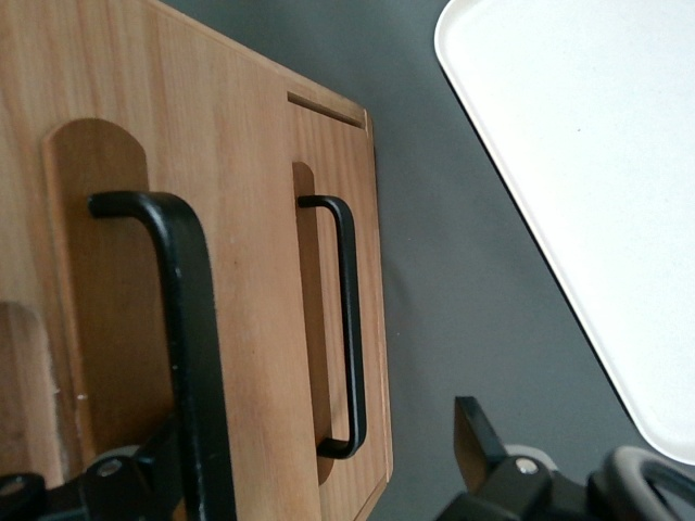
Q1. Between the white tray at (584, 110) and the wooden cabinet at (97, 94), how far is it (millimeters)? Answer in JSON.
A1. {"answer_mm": 304}

